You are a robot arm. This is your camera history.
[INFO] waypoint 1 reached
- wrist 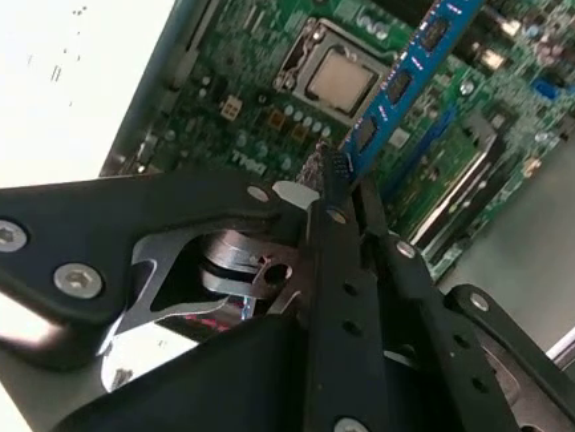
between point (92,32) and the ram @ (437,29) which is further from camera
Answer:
Point (92,32)
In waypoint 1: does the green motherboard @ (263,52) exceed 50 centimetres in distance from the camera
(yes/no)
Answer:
No
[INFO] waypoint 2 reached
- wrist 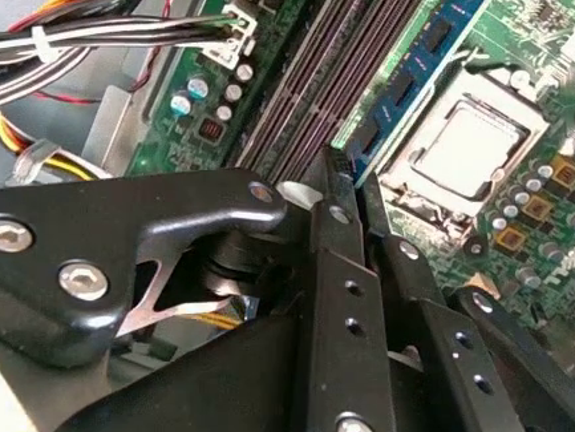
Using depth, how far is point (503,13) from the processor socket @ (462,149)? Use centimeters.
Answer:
5.3 centimetres
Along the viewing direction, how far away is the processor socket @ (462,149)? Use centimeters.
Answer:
21.4 centimetres
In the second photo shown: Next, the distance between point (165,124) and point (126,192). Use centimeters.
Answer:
12.5 centimetres
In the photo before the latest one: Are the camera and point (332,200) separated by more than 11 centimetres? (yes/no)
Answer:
Yes
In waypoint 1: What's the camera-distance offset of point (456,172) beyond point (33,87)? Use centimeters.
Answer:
9.5 centimetres
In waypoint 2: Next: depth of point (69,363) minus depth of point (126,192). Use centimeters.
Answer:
-2.4 centimetres
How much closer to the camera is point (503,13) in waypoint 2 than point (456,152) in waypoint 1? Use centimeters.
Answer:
12.4 centimetres
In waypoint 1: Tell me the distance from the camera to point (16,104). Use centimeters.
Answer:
21.4 centimetres
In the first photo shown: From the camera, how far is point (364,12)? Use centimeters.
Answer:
32.6 centimetres
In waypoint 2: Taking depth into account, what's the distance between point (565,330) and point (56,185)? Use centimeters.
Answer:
26.4 centimetres
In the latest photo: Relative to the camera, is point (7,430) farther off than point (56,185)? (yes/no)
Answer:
No
